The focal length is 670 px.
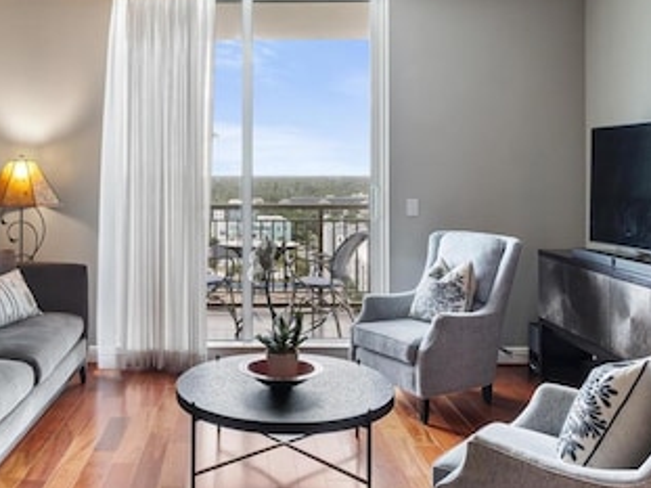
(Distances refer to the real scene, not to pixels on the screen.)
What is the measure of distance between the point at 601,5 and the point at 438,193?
161 cm

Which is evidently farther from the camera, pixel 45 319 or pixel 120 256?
pixel 120 256

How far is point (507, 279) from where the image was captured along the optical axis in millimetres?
3981

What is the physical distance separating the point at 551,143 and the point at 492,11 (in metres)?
1.00

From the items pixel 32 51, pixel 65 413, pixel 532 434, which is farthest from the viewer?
pixel 32 51

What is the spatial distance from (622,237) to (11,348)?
326cm

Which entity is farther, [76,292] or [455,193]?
[455,193]

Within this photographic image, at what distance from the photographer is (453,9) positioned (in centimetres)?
473

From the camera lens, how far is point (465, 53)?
4766mm

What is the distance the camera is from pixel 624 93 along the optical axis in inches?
174

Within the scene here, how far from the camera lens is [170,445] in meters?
3.30

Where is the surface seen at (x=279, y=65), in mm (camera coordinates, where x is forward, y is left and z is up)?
(4749, 343, 1290)

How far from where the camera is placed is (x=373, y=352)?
4014 mm

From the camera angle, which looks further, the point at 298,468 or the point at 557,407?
the point at 298,468

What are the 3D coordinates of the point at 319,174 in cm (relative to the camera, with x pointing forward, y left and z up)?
(487, 6, 51)

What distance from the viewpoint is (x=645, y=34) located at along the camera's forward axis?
4165 millimetres

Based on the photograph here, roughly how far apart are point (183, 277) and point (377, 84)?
6.33 ft

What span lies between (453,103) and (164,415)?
2.84m

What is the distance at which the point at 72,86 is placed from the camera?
4.37 metres

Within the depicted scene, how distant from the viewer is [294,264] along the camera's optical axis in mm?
5075

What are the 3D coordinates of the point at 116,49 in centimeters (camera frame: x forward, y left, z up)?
(432, 143, 133)

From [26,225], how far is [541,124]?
366 centimetres

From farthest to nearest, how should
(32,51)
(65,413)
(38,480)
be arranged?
(32,51) > (65,413) > (38,480)
